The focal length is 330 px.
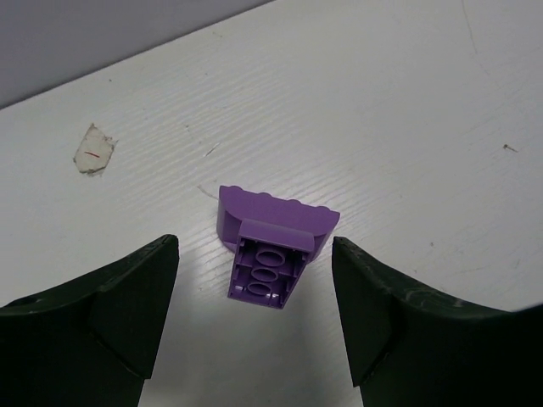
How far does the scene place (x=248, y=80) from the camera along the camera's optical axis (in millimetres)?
218

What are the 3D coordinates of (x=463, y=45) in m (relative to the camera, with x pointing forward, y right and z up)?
(0.237, 0.143, 0.116)

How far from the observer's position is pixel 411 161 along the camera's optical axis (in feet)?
0.698

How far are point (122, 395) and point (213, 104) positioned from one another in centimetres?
16.8

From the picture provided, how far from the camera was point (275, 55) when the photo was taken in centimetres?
22.4

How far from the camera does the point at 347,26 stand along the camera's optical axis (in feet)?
0.768

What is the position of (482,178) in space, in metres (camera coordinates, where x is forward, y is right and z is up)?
(0.213, 0.140, 0.018)

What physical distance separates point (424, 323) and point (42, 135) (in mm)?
225

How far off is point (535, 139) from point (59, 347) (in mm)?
283

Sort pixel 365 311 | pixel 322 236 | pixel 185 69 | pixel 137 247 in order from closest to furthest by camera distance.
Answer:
1. pixel 365 311
2. pixel 322 236
3. pixel 137 247
4. pixel 185 69

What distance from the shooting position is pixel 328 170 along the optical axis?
0.207 meters

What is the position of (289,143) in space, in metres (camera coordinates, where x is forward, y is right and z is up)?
(0.210, 0.015, 0.040)

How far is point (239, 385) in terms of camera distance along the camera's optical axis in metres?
0.176

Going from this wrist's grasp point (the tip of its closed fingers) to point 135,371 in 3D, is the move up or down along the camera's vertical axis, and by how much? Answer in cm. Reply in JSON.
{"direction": "down", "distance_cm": 3.5}

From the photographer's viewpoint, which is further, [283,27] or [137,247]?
[283,27]

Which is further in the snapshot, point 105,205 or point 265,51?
point 265,51

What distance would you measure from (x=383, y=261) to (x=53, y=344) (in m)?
0.172

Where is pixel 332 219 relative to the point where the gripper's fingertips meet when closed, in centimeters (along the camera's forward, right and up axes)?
(1.9, 3.9, 1.0)

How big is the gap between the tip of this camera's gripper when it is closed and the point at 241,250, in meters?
0.006

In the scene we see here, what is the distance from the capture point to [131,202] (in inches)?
7.65

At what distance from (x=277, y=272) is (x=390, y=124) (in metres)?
0.130

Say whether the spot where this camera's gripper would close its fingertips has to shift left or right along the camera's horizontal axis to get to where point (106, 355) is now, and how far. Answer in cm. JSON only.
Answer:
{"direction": "left", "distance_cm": 3.6}

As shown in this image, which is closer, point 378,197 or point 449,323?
point 449,323

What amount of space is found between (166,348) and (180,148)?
114 mm

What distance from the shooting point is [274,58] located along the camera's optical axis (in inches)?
8.81

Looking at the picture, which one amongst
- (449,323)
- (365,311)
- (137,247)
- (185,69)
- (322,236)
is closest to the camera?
(449,323)

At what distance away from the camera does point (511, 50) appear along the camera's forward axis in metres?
0.239
